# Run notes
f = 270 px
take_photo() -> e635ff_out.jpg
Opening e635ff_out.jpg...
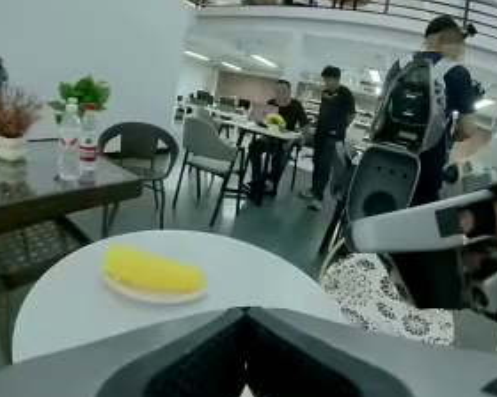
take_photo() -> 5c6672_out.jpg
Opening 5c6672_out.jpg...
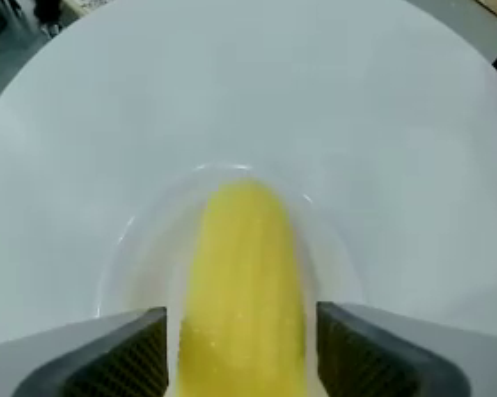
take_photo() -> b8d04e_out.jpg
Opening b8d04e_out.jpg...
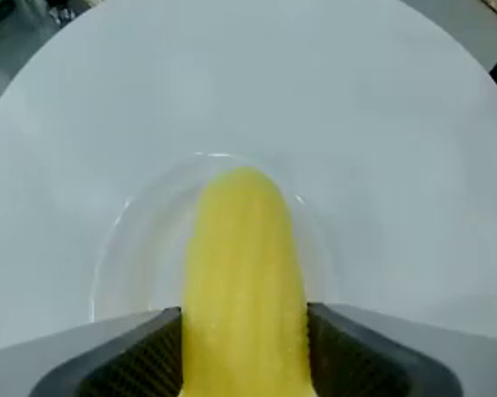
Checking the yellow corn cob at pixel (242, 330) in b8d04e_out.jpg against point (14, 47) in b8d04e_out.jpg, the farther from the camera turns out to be point (14, 47) in b8d04e_out.jpg.
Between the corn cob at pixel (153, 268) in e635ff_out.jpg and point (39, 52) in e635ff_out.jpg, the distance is eight feet.
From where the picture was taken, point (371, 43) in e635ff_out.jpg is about eleven feet away.
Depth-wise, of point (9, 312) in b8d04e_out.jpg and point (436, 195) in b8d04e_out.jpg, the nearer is point (9, 312) in b8d04e_out.jpg.
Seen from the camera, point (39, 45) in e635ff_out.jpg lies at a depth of six feet.
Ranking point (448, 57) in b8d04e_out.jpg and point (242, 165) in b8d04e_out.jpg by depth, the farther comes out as point (448, 57) in b8d04e_out.jpg.
